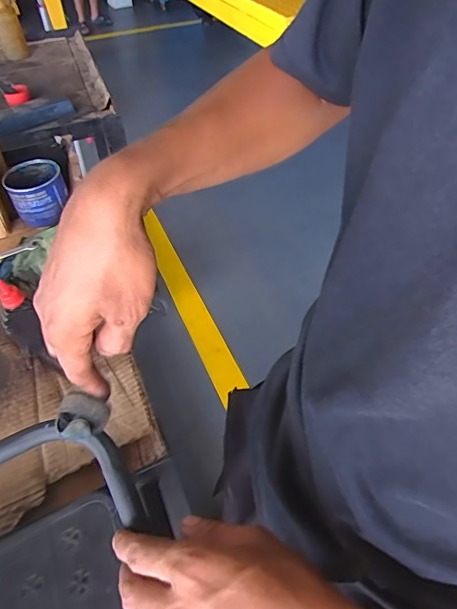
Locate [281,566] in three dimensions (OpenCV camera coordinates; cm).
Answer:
(3.2, 15.0, 29.2)

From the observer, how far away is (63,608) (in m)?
0.410

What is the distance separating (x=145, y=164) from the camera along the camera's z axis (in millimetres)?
288

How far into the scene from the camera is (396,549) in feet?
0.930

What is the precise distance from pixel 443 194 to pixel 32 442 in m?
0.382

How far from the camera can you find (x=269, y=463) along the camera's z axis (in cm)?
43.1

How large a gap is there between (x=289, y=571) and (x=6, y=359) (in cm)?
51.6

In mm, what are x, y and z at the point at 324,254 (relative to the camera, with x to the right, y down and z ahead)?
(387, -218, 1751)

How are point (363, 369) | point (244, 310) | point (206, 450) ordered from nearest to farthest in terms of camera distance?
point (363, 369)
point (206, 450)
point (244, 310)

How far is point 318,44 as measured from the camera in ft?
0.998

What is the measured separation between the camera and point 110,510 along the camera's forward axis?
1.478ft

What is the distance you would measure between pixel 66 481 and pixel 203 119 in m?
0.440

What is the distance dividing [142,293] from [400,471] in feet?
0.630

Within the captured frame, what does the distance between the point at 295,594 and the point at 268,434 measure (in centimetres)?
17.7

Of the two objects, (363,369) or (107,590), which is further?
(107,590)

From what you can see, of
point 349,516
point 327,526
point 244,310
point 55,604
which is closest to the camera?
point 349,516

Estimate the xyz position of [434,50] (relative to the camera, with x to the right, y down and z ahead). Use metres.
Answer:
(0.097, -0.121, 0.187)

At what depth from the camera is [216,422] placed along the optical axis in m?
1.390

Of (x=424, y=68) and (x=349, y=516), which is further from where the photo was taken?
(x=349, y=516)

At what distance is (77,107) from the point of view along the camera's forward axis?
1190mm

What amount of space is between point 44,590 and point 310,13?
0.510m

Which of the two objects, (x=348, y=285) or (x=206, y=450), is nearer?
(x=348, y=285)

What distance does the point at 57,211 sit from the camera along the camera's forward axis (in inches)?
32.88
